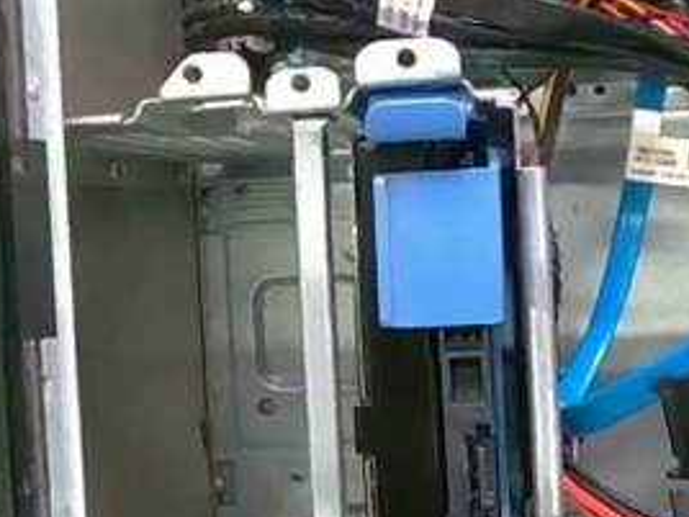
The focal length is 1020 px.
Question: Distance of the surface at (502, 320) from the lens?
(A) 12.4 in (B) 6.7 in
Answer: B

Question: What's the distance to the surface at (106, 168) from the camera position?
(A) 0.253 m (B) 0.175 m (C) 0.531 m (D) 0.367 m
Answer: A

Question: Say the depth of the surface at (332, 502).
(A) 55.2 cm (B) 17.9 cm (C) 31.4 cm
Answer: B

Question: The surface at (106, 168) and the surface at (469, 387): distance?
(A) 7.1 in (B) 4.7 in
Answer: B

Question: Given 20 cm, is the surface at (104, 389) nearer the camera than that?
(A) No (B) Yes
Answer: A

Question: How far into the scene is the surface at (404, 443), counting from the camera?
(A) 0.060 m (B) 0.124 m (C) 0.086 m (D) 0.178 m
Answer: D

